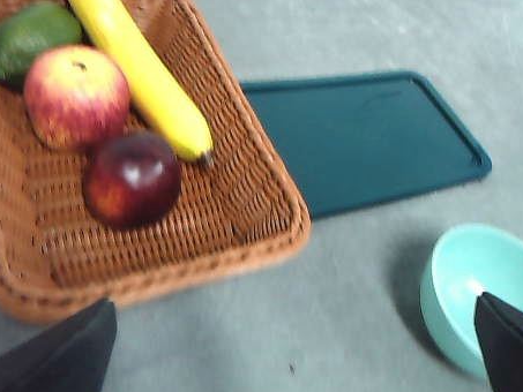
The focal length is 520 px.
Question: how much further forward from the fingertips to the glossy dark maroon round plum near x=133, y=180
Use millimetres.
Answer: 204

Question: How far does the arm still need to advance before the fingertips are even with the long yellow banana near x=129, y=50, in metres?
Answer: 0.319

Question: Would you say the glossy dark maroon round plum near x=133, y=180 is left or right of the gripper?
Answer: left

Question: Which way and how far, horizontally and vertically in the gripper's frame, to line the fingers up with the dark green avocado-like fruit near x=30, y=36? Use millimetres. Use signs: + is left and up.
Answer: (194, 38)

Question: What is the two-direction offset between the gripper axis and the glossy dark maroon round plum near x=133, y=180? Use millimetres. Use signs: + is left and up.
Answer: (104, -42)

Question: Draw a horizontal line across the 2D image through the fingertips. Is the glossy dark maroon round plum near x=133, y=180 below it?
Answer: no

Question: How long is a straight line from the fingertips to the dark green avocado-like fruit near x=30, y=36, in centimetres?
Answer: 35.2

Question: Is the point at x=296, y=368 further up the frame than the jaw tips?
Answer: no

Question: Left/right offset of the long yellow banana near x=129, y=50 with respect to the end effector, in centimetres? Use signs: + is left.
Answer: 13.2

